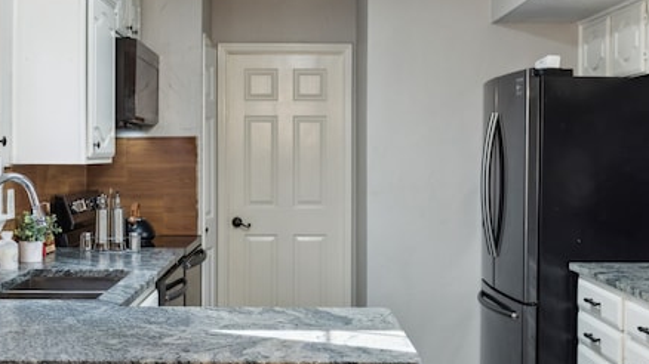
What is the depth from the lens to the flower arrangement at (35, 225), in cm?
349.0
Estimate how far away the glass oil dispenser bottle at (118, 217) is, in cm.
421.5
